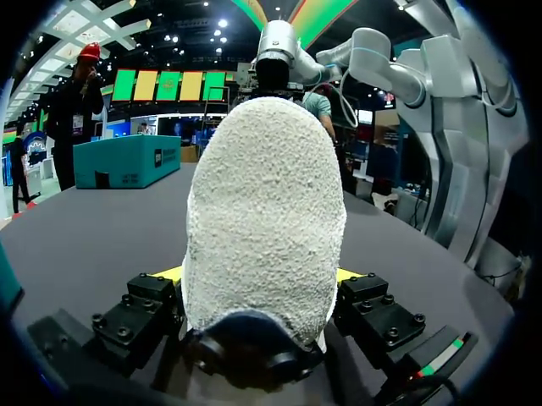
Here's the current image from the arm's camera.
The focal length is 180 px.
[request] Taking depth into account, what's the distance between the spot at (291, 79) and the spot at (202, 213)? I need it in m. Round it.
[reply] 0.54
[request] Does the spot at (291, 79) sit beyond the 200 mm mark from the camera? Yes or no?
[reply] Yes
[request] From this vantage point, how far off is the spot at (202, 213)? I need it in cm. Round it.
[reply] 5
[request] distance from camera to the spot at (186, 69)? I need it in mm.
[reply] 3936
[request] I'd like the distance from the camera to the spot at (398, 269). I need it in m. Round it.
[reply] 0.16
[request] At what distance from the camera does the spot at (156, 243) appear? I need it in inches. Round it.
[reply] 7
